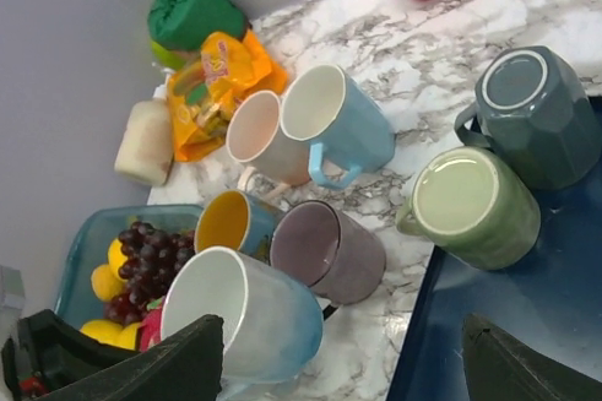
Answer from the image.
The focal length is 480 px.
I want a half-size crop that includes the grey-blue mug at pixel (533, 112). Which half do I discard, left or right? left
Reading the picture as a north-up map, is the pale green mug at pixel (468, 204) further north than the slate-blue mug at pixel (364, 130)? no
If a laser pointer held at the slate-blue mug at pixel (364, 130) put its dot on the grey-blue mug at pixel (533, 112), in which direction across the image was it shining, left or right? right
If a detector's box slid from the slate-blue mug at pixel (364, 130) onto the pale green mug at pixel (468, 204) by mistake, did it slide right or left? right
